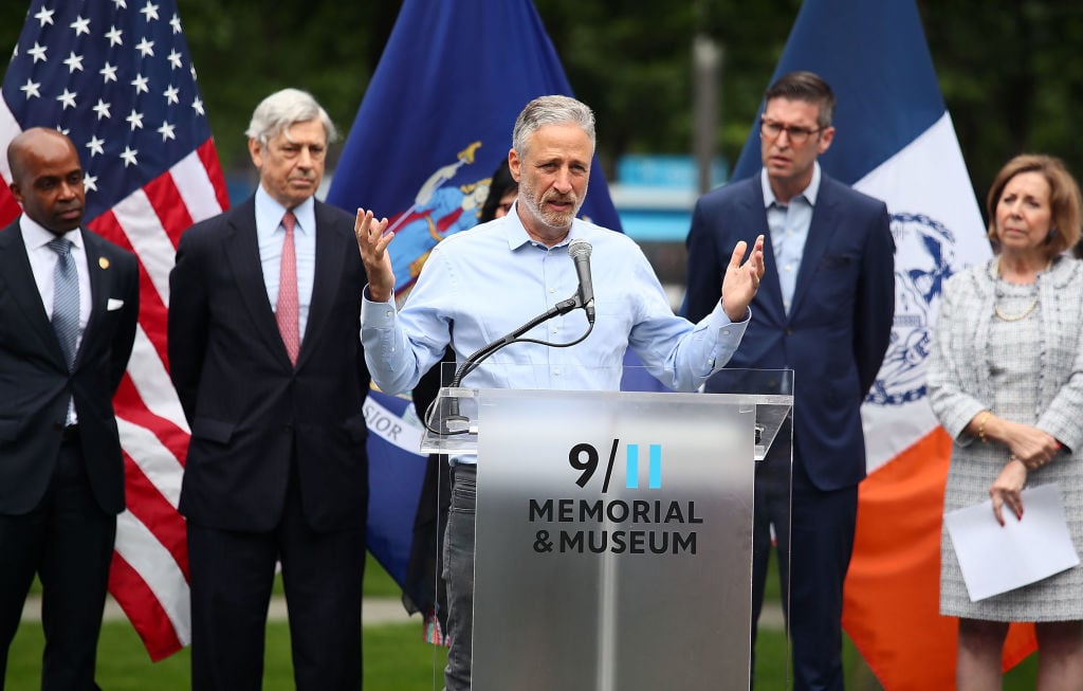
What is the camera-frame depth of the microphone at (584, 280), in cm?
695.7
